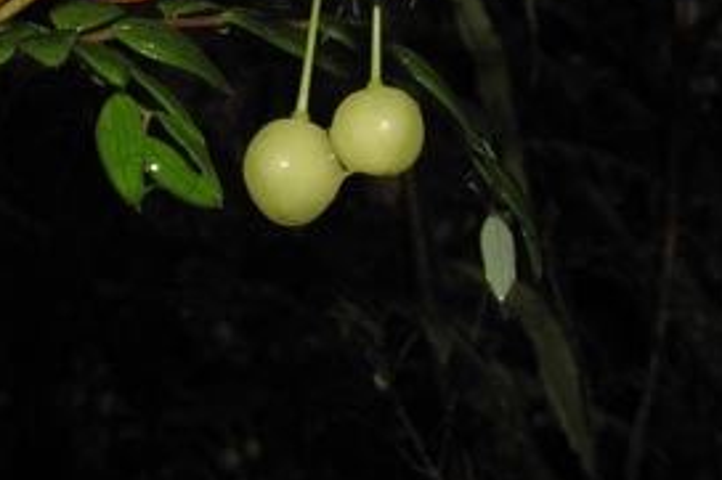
- Tell me how far into the scene the round fruit at (290, 171) sits, measured from the camera. Answer in cm.
- 29.4 cm.
- Along the viewing direction, how far away is the pair of berries at (330, 152) (cm)?
- 29.7 cm.
- In this picture, how far from the camera is pixel (96, 25) (cm)?
- 27.7 cm.
- For the log: distance between the round fruit at (290, 171) and the pair of berries at (330, 152) (cm)?
- 0.6 cm.
